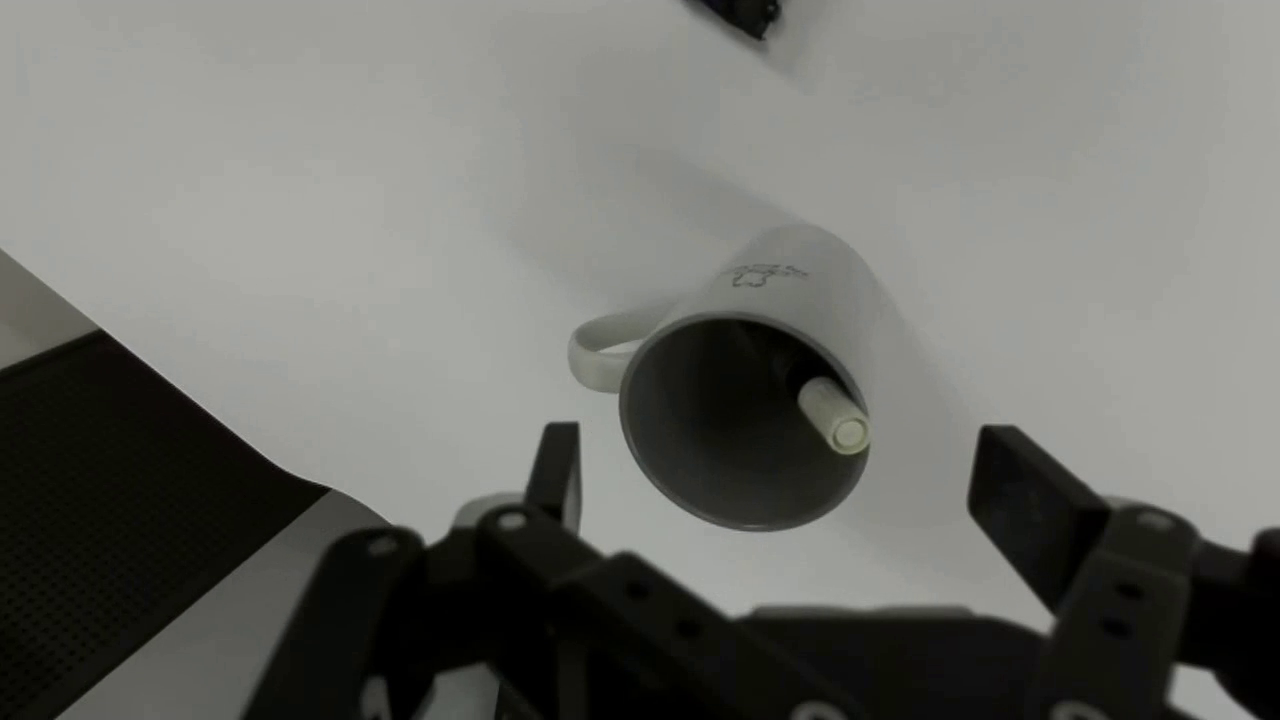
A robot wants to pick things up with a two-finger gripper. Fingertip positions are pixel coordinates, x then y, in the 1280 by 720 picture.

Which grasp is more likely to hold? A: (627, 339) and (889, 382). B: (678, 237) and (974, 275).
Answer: A

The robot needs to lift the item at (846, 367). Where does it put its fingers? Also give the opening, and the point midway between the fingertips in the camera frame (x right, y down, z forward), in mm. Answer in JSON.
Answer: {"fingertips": [[628, 340], [888, 384]], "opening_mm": 90, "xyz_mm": [37, -1, 250]}

